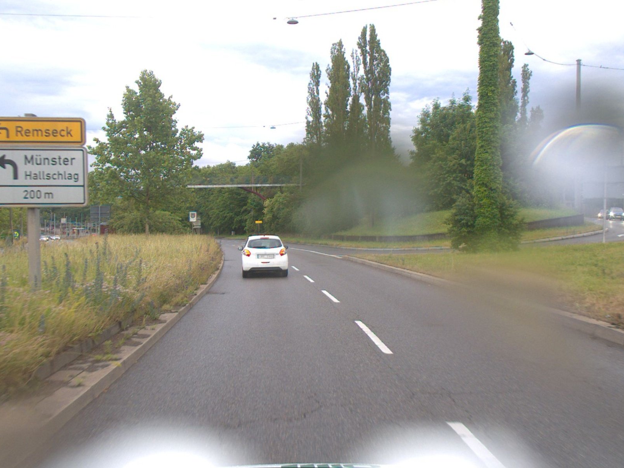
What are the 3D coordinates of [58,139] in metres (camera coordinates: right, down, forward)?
(-3.30, -1.17, 8.13)

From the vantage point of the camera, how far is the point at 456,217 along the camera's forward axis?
98.5ft

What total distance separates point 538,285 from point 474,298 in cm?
156

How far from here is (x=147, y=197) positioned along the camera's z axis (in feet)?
128

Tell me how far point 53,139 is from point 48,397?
3774 mm

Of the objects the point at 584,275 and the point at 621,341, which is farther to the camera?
the point at 584,275

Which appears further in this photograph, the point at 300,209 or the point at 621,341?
the point at 300,209

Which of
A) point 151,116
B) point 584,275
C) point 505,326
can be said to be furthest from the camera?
point 151,116

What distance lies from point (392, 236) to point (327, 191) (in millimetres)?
22156

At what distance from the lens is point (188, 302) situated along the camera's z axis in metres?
13.2

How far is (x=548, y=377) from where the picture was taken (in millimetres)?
6919

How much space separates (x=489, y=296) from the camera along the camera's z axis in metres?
14.1

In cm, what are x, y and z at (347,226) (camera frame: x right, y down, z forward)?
(372, -74, 6599)

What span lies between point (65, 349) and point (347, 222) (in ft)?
196

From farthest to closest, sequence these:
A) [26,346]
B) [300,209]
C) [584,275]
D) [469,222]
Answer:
[300,209], [469,222], [584,275], [26,346]

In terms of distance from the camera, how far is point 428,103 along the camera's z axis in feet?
196

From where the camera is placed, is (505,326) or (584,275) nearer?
(505,326)

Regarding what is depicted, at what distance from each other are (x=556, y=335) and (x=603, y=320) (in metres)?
0.86

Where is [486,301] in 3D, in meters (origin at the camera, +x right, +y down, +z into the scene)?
(3.82, 1.40, 13.86)

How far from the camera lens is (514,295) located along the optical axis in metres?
13.3

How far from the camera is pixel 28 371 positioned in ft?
17.6

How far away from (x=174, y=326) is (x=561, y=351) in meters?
6.12

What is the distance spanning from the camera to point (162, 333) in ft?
31.2
